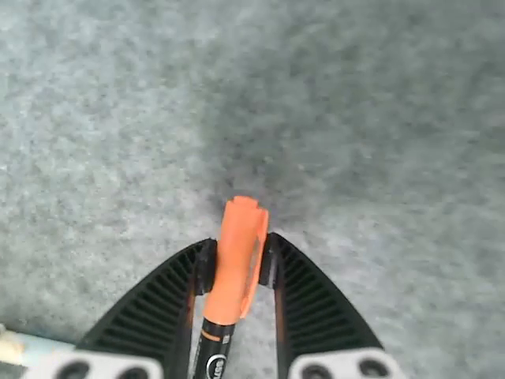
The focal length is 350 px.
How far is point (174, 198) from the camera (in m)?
0.136
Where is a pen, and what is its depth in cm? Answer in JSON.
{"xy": [245, 227], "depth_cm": 11.8}
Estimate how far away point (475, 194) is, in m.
0.126
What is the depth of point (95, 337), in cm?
7.9
